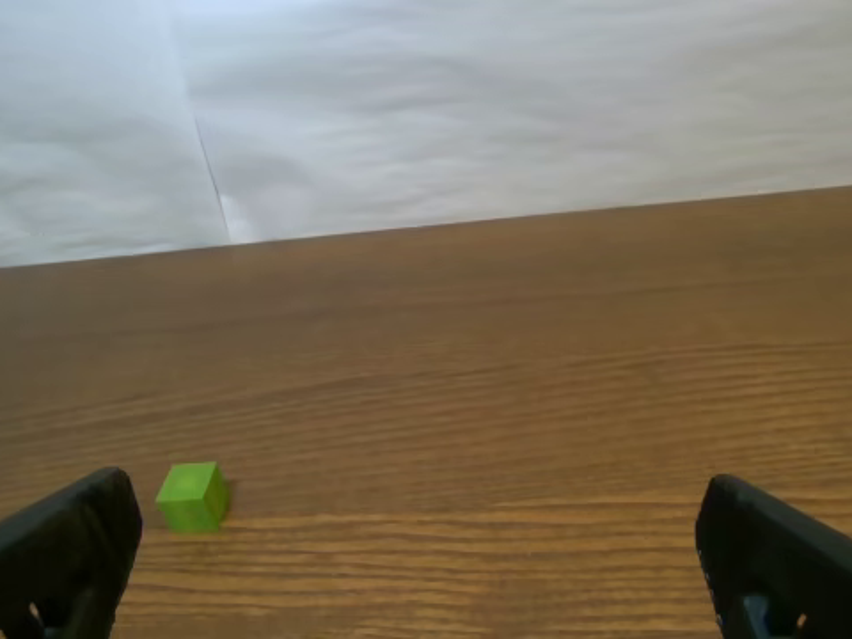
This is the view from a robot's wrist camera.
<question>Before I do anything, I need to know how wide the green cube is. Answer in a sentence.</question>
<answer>Edge to edge, the green cube spans 3.7 cm.</answer>
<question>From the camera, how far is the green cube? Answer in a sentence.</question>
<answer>Looking through the camera, the green cube is about 31.8 cm away.</answer>
